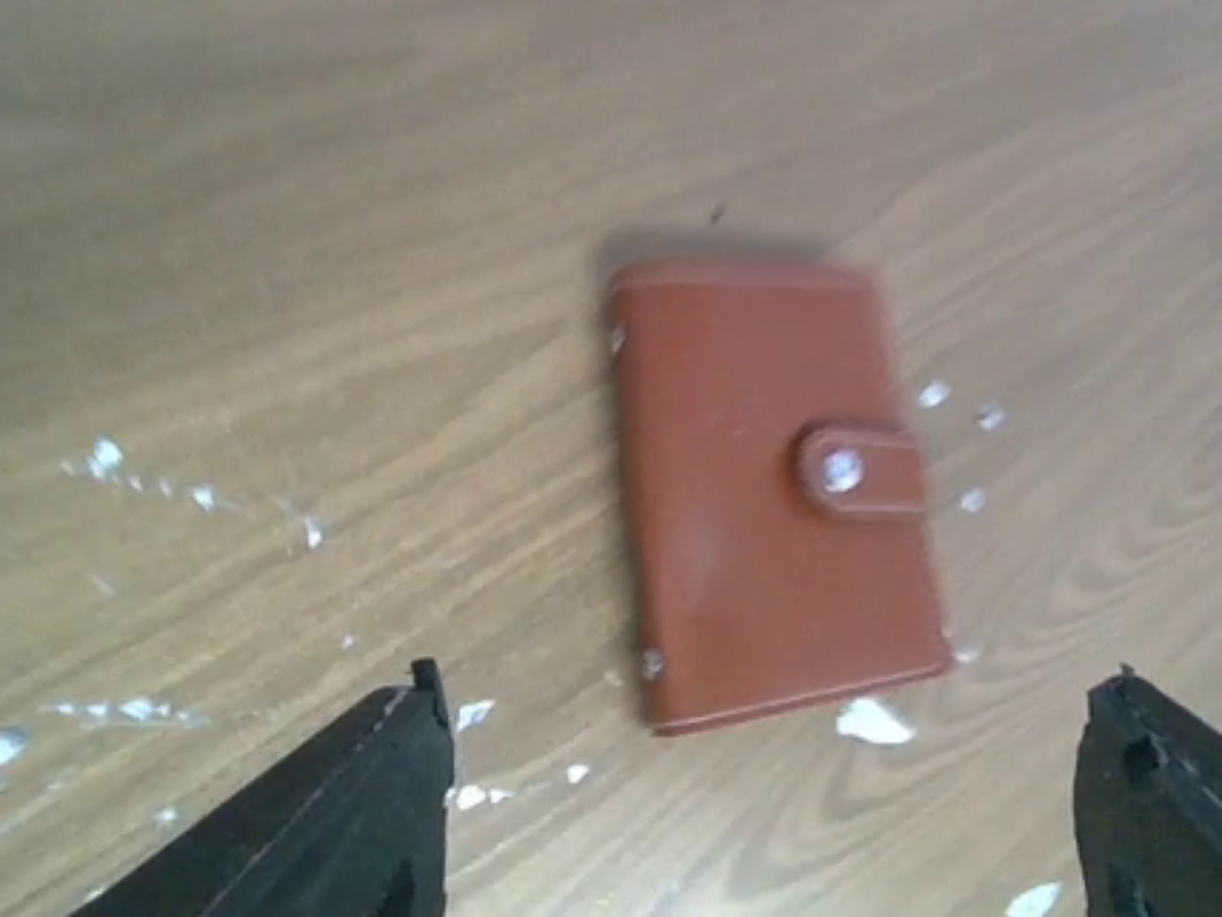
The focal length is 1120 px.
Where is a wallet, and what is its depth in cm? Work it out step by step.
Location: (772, 467)
Opposite edges: (733, 263), (802, 704)
Span in the image = sqrt((802 - 733)^2 + (704 - 263)^2) = 446 px
True span ≈ 10.4 cm
Depth = focal length * true span / span in the image = 1120 * 10.4 / 446 = 26.1 cm
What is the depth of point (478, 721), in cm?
23.0
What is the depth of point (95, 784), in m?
0.192
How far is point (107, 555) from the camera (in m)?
0.201
